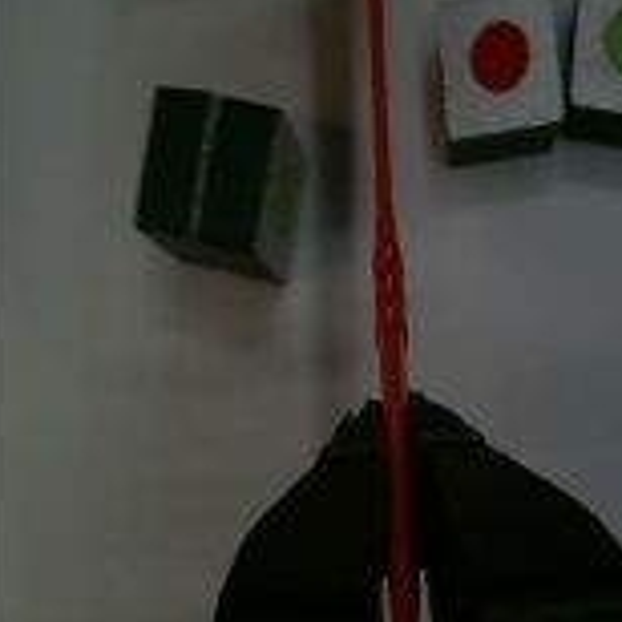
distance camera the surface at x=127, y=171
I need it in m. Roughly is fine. Approximately 0.28 metres
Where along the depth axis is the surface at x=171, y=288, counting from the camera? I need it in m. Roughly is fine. Approximately 0.27 metres
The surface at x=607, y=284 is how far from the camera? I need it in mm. Approximately 222 millimetres
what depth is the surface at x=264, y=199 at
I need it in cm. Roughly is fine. Approximately 22 centimetres
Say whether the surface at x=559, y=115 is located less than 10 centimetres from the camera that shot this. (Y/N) N
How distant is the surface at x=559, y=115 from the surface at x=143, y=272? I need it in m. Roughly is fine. Approximately 0.17 metres
